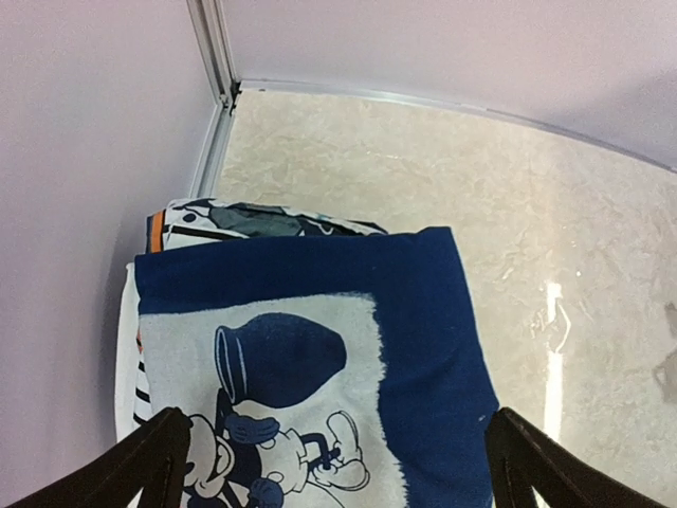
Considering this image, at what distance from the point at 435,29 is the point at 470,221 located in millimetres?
249

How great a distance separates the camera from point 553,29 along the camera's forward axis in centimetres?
33.9

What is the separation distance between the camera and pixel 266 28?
403 millimetres

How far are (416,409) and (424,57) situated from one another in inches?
16.94

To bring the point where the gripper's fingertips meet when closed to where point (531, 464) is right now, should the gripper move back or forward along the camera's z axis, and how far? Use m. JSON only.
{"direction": "back", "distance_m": 0.026}

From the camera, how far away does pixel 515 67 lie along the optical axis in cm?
41.5

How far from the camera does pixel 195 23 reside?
364 mm

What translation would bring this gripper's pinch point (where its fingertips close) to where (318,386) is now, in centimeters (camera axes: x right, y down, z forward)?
(-1.0, 2.8, 10.7)

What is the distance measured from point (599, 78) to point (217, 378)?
59.3 cm

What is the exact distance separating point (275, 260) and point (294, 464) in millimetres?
122

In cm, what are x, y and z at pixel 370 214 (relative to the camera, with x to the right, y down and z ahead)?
(4.1, -4.0, 42.3)

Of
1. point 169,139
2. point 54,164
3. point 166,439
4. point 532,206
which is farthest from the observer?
point 532,206

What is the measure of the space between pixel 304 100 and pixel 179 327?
0.380 meters

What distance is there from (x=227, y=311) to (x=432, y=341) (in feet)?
0.399

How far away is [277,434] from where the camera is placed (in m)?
0.189

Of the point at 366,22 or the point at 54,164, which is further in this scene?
the point at 366,22

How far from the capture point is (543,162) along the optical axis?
1.547 ft

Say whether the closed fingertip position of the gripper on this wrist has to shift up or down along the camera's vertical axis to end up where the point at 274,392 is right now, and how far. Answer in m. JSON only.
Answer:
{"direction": "down", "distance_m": 0.030}

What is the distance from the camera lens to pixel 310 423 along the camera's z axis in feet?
0.633

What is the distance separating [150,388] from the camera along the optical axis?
0.595 ft

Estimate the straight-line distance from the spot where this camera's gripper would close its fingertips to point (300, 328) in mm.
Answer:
111

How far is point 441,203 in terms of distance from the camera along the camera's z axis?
43.5cm

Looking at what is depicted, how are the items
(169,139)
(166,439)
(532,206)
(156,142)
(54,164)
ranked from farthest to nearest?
(532,206) > (169,139) > (156,142) > (54,164) > (166,439)

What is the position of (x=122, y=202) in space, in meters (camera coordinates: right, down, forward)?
(-0.196, -0.042, 0.289)

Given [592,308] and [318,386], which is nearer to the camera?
[318,386]

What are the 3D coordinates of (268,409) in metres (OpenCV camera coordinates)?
(-0.039, 0.093, 0.193)

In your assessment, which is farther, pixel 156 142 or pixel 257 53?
pixel 257 53
